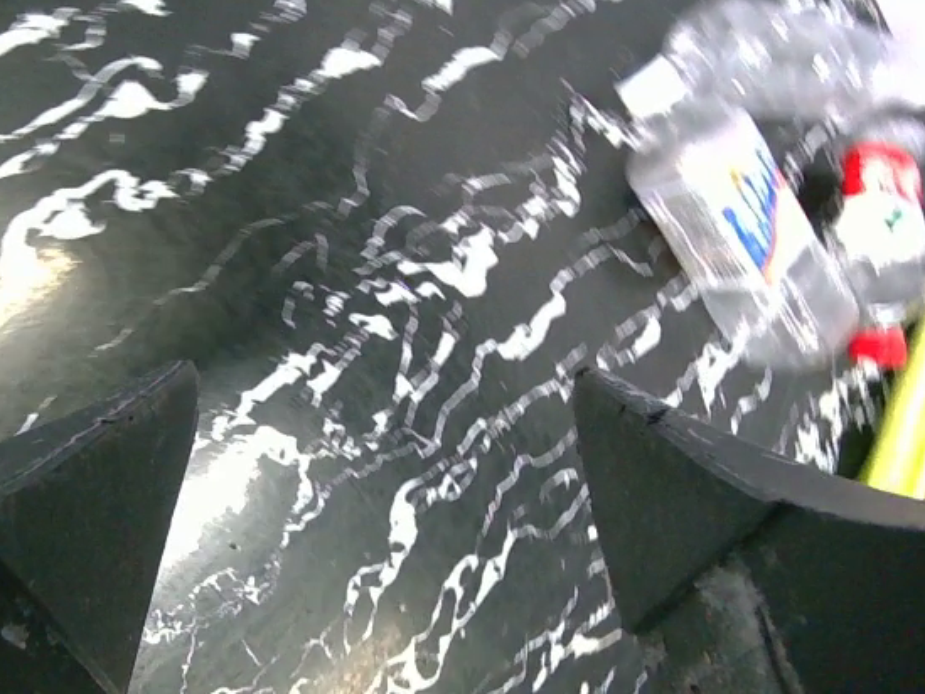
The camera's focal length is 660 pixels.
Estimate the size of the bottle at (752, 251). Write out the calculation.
Real size ≈ 17.0 cm
Endpoints: (668, 115), (820, 362)
Size in pixels = sqrt((820 - 668)^2 + (362 - 115)^2) = 290 px
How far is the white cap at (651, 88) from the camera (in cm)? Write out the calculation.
Real size ≈ 2.6 cm
Endpoints: (639, 71), (666, 109)
Size in pixels = sqrt((666 - 639)^2 + (109 - 71)^2) = 47 px
Depth = focal length * real size / size in pixels = 660 * 2.6 / 47 = 36.5 cm
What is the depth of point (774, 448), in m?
0.441
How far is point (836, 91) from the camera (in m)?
0.430
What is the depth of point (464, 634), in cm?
34.9
